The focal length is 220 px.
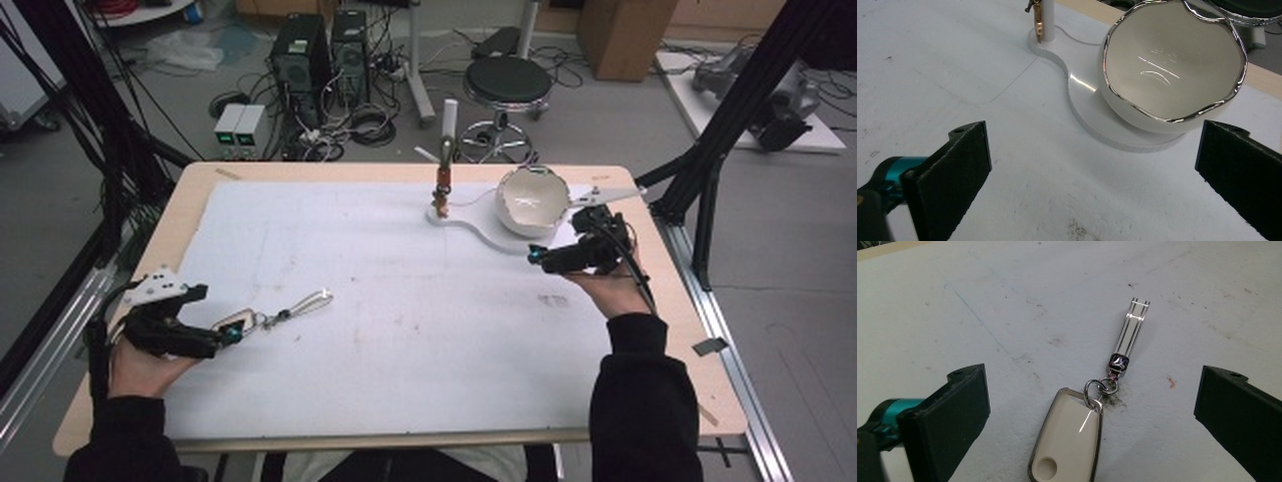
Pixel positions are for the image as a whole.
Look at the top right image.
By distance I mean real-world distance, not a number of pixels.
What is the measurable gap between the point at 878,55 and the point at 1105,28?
33.3 cm

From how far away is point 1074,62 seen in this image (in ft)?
0.958

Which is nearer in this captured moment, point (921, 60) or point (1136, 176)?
point (1136, 176)

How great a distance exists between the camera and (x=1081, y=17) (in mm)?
365

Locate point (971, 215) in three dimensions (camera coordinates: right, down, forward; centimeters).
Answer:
(-9.1, 8.8, 20.2)

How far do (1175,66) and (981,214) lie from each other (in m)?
0.254

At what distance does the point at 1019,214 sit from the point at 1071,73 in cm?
17.5

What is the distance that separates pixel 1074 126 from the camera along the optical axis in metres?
0.258

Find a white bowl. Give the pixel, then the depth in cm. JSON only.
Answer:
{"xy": [1172, 65], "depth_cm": 24.5}

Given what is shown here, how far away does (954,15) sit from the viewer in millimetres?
351

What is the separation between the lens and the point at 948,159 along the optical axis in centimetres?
6.6

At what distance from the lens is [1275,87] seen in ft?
1.098

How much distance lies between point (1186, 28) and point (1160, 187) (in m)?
0.163

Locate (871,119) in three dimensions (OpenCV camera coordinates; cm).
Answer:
(-22.6, -0.2, 24.8)

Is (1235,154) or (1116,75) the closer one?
(1235,154)

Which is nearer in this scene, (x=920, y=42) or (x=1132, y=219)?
(x=1132, y=219)

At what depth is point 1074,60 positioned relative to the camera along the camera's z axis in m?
0.294

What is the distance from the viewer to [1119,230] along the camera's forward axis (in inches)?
8.01
